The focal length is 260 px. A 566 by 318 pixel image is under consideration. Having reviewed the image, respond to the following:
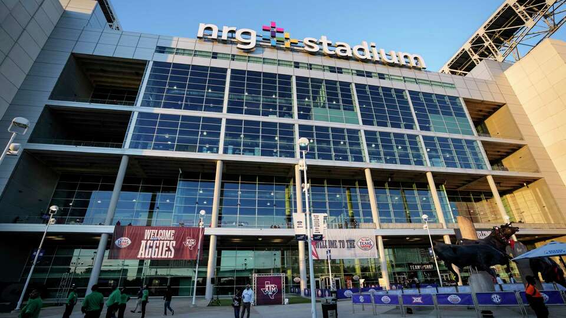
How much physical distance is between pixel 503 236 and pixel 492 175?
25.9m

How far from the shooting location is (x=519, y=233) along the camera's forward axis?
35625mm

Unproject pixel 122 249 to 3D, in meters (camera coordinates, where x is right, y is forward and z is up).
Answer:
(-16.33, 26.09, -9.20)

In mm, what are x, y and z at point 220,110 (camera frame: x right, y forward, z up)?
(-8534, 35219, 6673)

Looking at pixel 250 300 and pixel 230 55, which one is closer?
pixel 250 300

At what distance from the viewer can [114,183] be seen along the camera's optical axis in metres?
35.2

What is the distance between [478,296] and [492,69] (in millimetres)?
54862

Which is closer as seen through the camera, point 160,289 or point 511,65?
point 160,289

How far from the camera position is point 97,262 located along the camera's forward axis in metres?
25.2

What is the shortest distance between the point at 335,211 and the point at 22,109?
39931 mm

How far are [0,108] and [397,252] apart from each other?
2004 inches

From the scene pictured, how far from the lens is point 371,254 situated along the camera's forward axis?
100 ft

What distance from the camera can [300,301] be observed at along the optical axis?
2277 centimetres

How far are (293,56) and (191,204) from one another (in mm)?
27874

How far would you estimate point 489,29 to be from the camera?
55281 millimetres

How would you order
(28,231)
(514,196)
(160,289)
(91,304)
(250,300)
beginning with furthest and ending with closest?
(514,196)
(160,289)
(28,231)
(250,300)
(91,304)

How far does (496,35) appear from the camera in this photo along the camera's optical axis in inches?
2160

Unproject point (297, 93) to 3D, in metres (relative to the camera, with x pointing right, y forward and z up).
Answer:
(2.18, 38.69, 9.82)

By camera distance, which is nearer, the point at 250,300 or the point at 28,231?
the point at 250,300

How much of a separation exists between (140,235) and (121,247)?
1992 millimetres

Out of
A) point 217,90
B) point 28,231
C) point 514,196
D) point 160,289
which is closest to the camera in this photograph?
point 28,231

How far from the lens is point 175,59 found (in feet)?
122

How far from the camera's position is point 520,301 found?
1075 centimetres
